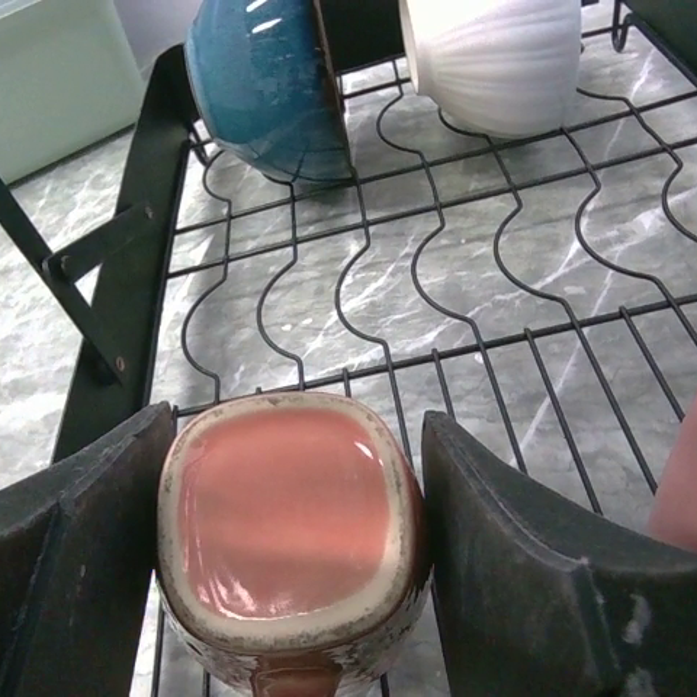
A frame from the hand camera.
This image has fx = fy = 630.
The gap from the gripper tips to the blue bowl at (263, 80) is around nineteen centimetres.
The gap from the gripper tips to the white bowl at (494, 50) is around twenty-three centimetres.
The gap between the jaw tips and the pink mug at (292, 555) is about five centimetres.
